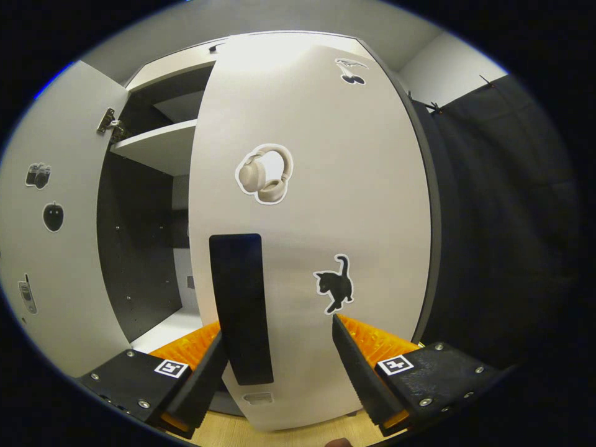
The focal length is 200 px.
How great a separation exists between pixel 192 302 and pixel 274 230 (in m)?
0.52

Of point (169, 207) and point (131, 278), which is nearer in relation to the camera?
point (131, 278)

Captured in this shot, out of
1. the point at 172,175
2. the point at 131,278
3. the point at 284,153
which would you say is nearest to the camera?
the point at 284,153

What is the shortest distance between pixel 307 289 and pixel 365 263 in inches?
2.16

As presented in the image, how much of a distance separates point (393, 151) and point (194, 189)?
0.19 metres

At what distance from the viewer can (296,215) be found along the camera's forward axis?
14.8 cm

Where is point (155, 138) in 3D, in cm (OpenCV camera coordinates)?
(-24.7, -17.5, 24.5)

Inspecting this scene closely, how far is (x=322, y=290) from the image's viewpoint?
0.489 ft

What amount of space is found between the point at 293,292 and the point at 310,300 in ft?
0.05

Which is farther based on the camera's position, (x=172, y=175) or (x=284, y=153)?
(x=172, y=175)

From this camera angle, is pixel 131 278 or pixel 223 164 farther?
pixel 131 278

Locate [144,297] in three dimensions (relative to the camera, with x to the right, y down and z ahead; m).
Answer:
(-0.352, 0.196, 0.318)

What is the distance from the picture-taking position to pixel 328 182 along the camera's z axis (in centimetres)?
15.3

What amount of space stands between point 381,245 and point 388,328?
0.341 feet

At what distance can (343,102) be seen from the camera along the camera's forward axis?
0.526ft

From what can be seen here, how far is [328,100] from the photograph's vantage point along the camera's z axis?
158 millimetres

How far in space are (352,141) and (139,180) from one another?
0.45 meters

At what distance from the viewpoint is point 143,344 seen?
0.766ft

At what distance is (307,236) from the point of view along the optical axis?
149 millimetres

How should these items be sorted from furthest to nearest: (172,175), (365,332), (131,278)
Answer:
1. (172,175)
2. (131,278)
3. (365,332)

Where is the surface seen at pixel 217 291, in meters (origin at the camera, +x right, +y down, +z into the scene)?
(-0.054, 0.052, 0.117)

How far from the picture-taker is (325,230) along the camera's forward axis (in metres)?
0.15

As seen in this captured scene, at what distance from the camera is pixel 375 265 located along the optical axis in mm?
158
